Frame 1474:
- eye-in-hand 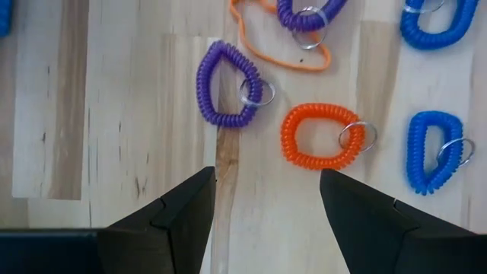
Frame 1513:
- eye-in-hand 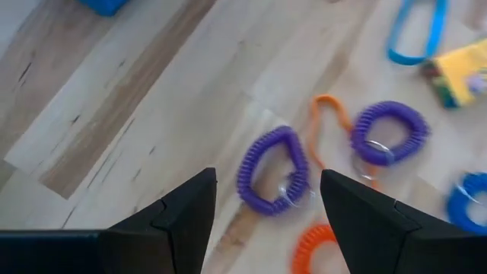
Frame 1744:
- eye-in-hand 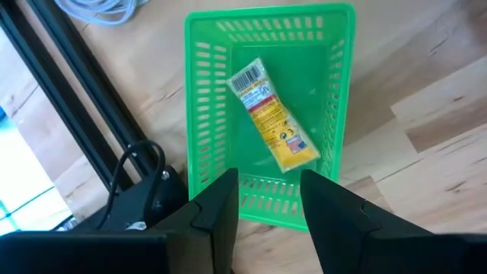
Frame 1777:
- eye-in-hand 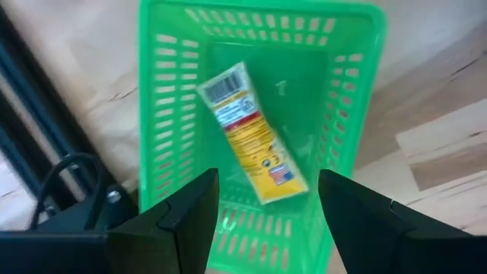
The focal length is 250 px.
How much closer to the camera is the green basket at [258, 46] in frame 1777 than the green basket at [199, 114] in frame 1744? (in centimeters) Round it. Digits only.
3

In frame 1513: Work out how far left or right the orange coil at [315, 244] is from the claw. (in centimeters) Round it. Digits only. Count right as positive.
3

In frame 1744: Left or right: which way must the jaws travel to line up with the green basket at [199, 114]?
left

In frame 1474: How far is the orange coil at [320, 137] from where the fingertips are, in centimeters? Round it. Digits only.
7

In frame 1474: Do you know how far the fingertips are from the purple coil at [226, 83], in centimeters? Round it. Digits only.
8

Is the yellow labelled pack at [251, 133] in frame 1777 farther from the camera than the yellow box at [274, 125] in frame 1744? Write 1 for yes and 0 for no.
0

